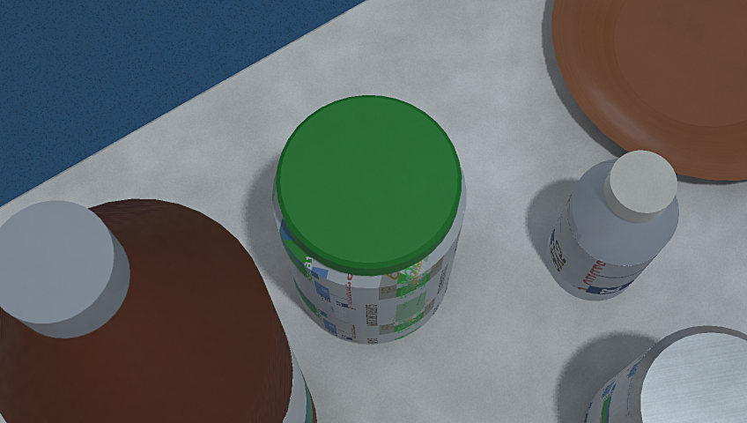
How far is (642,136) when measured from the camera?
1.857 feet

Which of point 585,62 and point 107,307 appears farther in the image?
point 585,62

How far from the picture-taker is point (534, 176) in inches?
22.61

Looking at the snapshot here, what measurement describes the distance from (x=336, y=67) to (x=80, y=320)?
38.2cm

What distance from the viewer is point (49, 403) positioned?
0.897ft

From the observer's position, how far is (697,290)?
0.55 meters

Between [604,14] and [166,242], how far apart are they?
1.295 feet

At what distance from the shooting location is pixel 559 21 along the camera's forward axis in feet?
1.92

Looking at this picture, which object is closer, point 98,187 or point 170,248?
point 170,248

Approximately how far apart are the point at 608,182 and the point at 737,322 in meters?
0.15

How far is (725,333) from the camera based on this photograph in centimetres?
43.2

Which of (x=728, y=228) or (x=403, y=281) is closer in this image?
(x=403, y=281)

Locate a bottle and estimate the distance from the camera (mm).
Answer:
(138, 321), 259 mm

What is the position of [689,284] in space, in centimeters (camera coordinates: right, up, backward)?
(17.3, -4.0, -55.3)

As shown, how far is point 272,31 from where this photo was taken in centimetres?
144.0

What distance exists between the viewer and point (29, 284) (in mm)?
233

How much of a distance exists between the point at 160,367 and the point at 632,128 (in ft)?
1.22

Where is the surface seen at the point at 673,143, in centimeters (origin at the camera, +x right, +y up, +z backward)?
(16.9, 3.8, -56.7)
